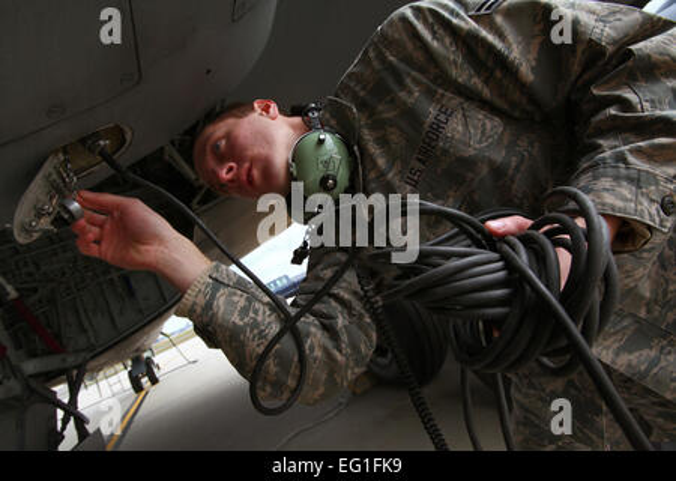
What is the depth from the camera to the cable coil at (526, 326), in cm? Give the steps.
Opposite edges: (385, 296), (631, 414)
Real span across the line of sight ≈ 26.1 cm
Span in pixels = √((631 − 385)² + (414 − 296)²) = 273 px
Focal length ≈ 430 px
Distance from the camera = focal length × real span ÷ span in pixels = 430 × 26.1 ÷ 273 = 41.1 cm
